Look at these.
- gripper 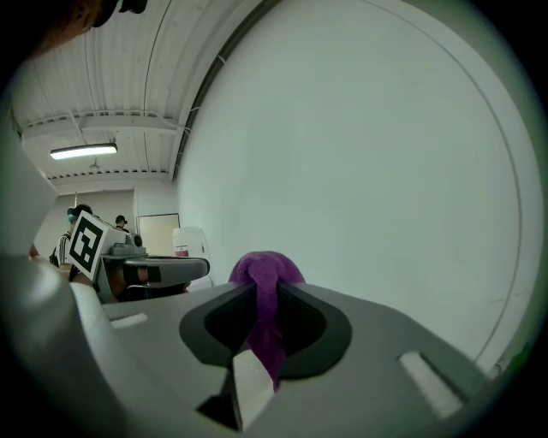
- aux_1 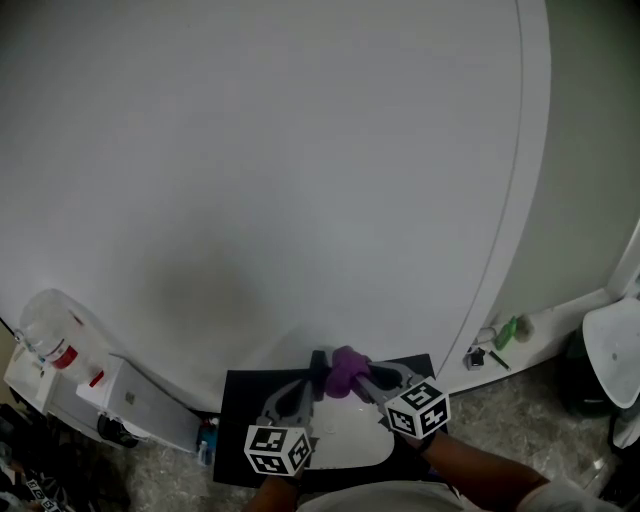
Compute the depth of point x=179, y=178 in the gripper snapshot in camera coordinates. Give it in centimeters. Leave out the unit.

245.6

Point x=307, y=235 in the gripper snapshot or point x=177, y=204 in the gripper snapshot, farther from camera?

point x=177, y=204 in the gripper snapshot

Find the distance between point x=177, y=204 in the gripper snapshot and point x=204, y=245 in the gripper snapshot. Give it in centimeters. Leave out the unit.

276.4

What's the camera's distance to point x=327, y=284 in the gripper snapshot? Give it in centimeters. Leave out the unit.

30.8

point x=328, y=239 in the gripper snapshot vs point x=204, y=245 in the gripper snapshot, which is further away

point x=204, y=245 in the gripper snapshot

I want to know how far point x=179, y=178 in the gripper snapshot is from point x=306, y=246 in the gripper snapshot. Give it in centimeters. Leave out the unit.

319.3

